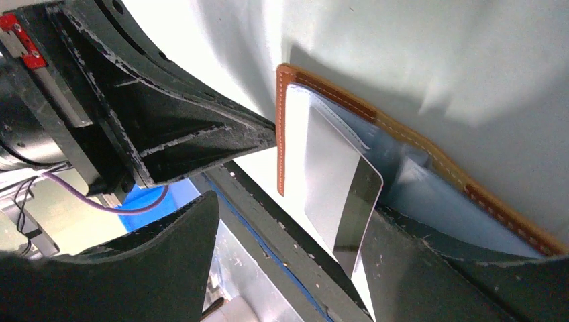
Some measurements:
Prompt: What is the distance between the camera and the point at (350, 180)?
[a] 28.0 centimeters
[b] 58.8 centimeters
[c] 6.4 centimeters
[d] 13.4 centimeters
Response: [d] 13.4 centimeters

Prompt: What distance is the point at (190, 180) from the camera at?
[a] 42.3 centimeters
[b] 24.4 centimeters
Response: [a] 42.3 centimeters

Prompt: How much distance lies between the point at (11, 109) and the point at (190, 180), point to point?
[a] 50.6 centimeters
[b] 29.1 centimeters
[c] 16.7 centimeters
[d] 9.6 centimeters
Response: [b] 29.1 centimeters

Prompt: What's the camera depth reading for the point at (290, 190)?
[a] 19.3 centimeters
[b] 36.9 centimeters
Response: [a] 19.3 centimeters

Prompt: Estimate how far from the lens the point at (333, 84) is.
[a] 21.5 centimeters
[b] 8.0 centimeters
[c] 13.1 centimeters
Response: [c] 13.1 centimeters

